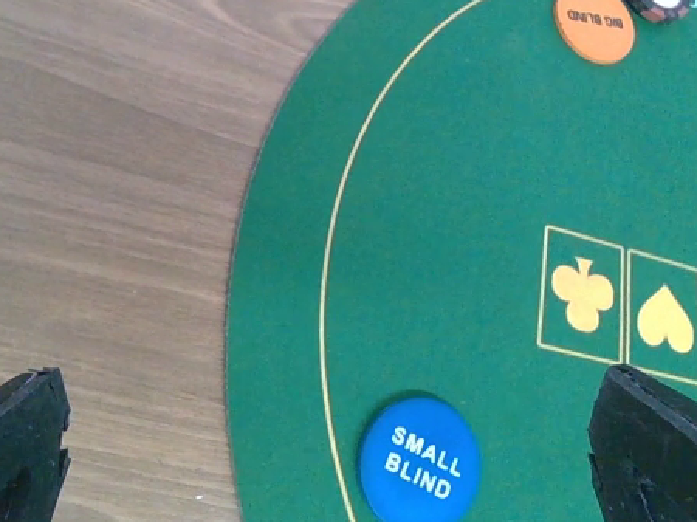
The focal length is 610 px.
To centre the orange disc at (593,20) by trimming the frame, which side should I trim, right or left?
=> left
On the horizontal interval spanning the centers of the blue disc at (418,456) and the orange disc at (593,20), which end, right or left, is the blue disc at (418,456) at?
=> left
